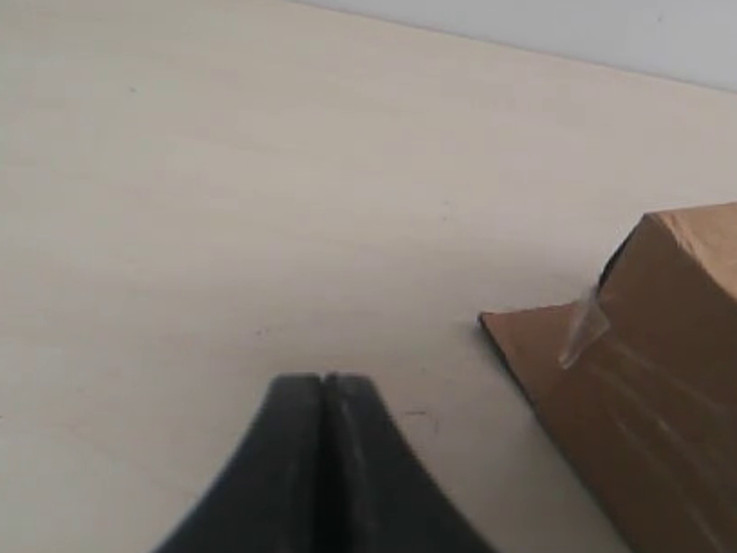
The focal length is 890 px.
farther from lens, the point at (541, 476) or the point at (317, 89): point at (317, 89)
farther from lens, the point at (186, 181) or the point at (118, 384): point at (186, 181)
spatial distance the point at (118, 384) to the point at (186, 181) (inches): 6
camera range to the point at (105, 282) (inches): 15
